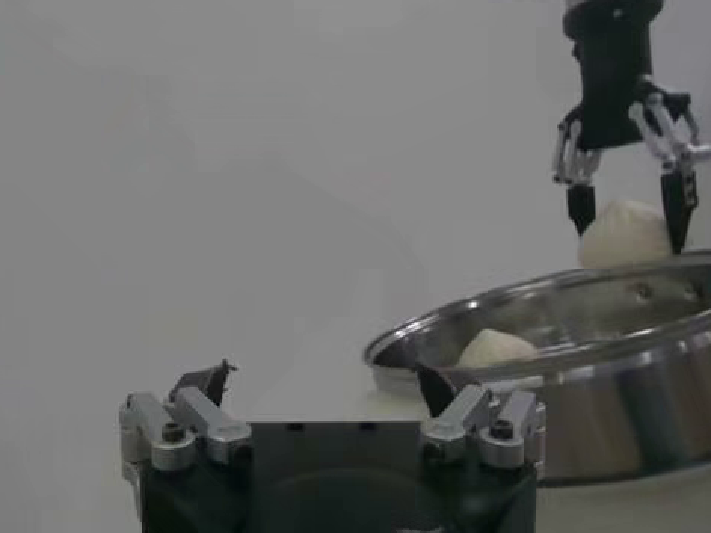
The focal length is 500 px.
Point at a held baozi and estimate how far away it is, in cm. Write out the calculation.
Position in the image: (625, 233)
Edge pixels: (619, 202), (626, 265)
Size in the image = √((626 - 619)² + (265 - 202)²) = 63 px
Physical size ≈ 4.9 cm
Depth = focal length × physical size / size in the image = 500 × 4.9 / 63 = 38.9 cm
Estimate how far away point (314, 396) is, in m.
0.68
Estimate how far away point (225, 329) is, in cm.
66.5
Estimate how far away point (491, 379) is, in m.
0.29
